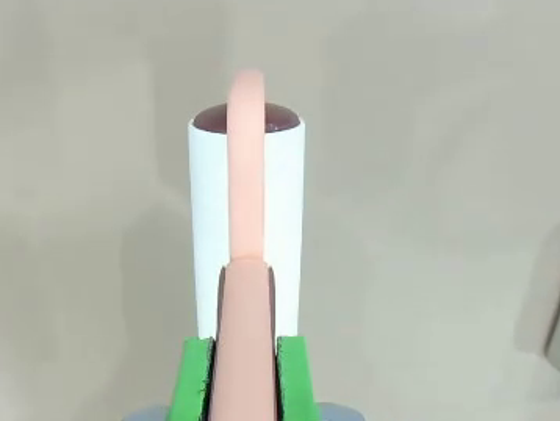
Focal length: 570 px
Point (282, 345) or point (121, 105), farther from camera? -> point (121, 105)
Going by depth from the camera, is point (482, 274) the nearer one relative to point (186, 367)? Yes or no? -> no
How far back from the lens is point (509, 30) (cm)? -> 39.9
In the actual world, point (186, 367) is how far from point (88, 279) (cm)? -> 21.1
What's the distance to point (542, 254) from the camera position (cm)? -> 47.9
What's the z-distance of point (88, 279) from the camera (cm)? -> 33.5
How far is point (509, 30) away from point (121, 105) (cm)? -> 29.1
